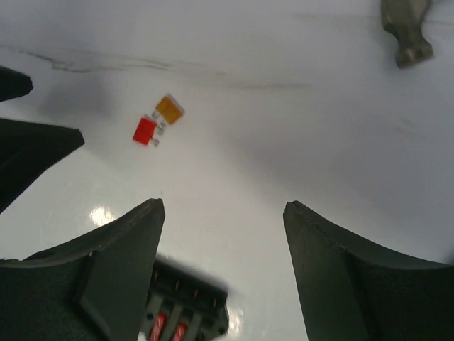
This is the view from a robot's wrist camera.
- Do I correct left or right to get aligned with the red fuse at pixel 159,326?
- left
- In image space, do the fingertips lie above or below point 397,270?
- above
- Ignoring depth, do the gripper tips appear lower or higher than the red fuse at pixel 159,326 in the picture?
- higher
